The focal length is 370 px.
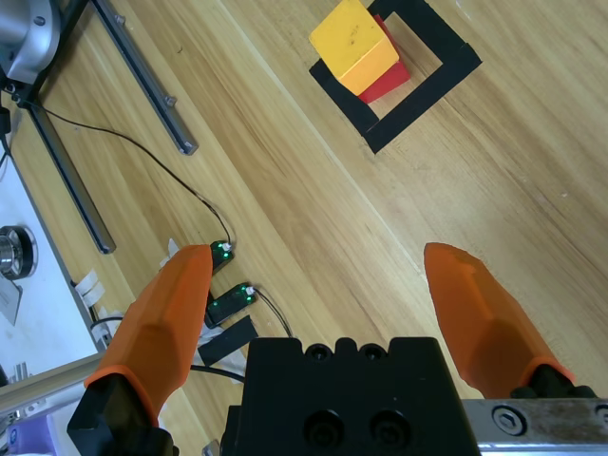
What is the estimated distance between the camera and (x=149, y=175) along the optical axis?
44.5 cm

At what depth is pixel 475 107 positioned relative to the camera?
276 mm

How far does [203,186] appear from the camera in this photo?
15.98 inches

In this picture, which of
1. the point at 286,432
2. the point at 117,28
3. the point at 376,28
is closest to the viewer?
the point at 286,432

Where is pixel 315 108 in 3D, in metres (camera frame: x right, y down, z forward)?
(0.011, -0.115, 0.337)

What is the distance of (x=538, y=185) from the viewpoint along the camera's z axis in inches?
10.24

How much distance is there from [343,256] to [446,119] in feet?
0.460

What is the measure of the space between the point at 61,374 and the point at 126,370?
0.352 metres

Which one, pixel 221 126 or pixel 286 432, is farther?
pixel 221 126

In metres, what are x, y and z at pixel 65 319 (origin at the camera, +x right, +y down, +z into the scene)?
(-0.360, 0.126, 0.555)

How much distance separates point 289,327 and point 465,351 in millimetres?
267

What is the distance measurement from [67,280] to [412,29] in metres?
0.552

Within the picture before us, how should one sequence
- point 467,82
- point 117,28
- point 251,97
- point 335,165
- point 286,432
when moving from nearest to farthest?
point 286,432 → point 467,82 → point 335,165 → point 251,97 → point 117,28

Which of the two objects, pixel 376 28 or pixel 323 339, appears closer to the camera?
pixel 376 28

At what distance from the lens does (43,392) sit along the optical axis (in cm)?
34.2

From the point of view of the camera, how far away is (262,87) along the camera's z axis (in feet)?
1.188

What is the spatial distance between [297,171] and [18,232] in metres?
0.503

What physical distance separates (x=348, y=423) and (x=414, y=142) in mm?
269

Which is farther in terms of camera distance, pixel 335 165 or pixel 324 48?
pixel 335 165

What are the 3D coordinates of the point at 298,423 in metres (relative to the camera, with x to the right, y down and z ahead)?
(-0.001, 0.033, 0.066)

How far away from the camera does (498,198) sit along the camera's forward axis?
0.272m

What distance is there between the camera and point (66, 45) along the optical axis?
50.4cm

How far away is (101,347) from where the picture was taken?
50.5 centimetres
